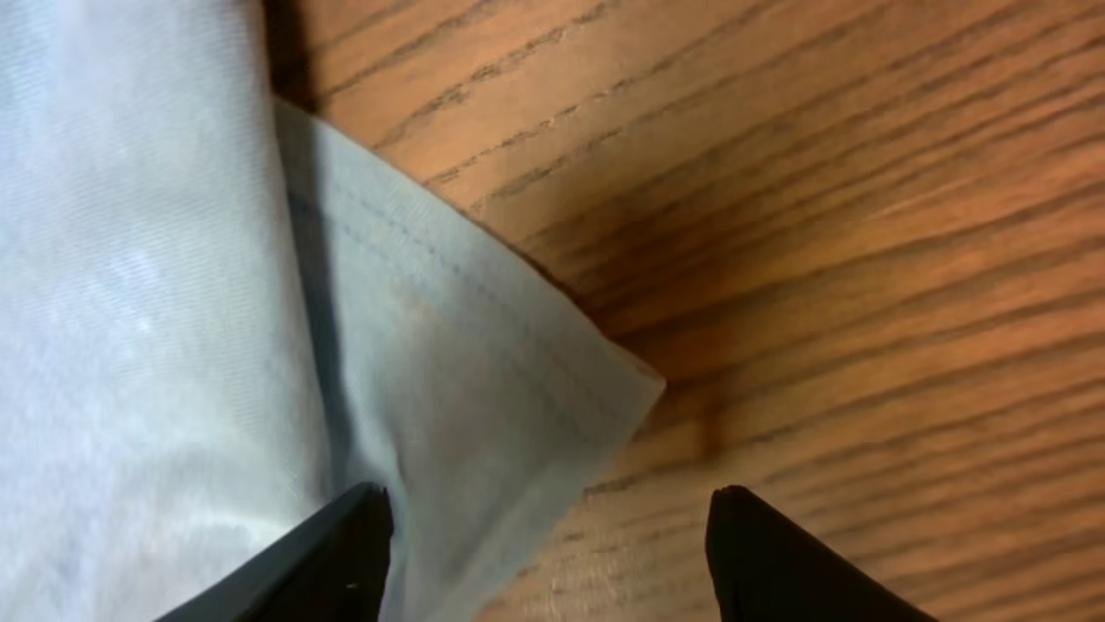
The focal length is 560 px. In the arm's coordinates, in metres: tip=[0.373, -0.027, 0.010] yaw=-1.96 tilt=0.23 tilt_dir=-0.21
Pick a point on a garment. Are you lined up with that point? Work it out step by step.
Garment: at (251, 365)
Going straight down, the gripper lands at: (550, 463)
Offset right in the picture ≈ -0.057 m
Offset up in the picture ≈ 0.021 m
Picture right, in the arm's axes = (cos(yaw), sin(yaw)) = (cos(-1.96), sin(-1.96)) = (-0.379, -0.925)
Picture up, in the arm's axes = (-sin(yaw), cos(yaw)) = (0.925, -0.379)
Move = offset right * picture right + offset up * picture up = -0.057 * (-0.379, -0.925) + 0.021 * (0.925, -0.379) = (0.041, 0.045) m
Goal = tip + move = (0.373, -0.027) + (0.041, 0.045) = (0.414, 0.018) m
Length of the move = sqrt(0.041^2 + 0.045^2) = 0.061 m
Lined up (within 0.02 m)? 0.061 >= 0.02, so no
